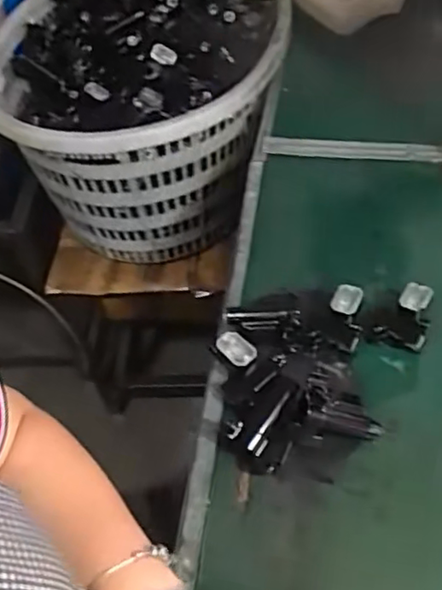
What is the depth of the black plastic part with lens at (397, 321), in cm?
61.6
